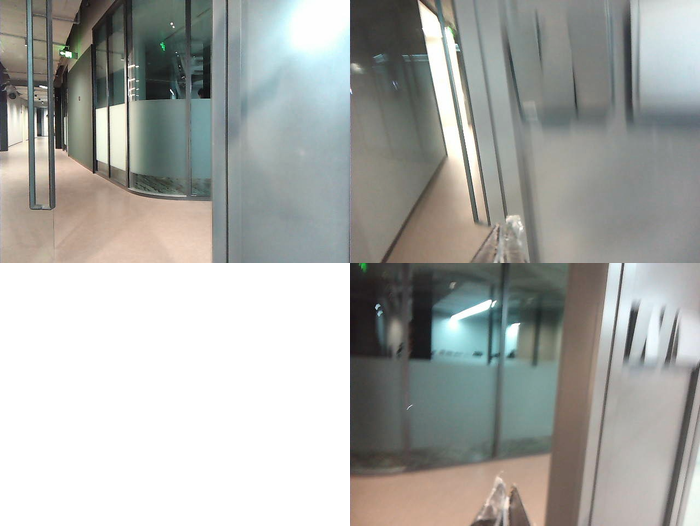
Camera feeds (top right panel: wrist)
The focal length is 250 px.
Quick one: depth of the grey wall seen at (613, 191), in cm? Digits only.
22.6
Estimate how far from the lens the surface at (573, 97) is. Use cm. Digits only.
21.3
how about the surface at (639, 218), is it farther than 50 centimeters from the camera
no
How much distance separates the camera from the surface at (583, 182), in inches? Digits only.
9.4
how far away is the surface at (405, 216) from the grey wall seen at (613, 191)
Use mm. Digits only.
2655
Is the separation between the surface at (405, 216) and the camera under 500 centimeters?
yes
